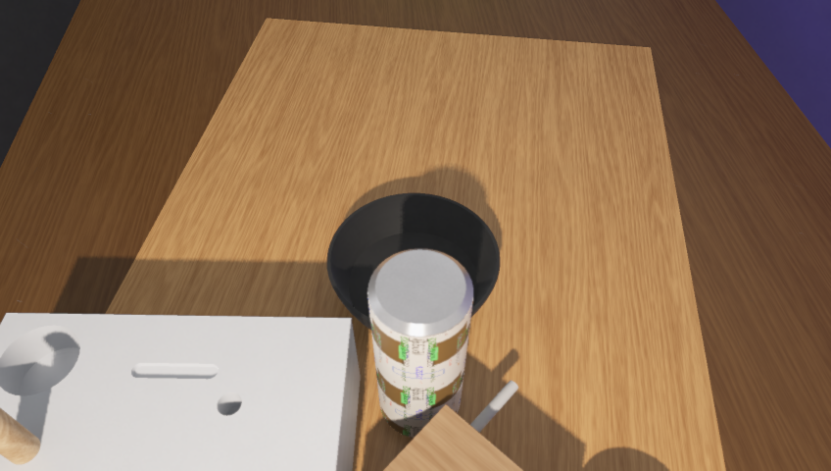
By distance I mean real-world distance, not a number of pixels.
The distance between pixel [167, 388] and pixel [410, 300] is 14.6 cm.
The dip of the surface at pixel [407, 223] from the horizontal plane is 70°.
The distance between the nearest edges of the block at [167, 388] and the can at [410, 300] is 1.4 cm.
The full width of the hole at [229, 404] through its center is 1.3 cm.
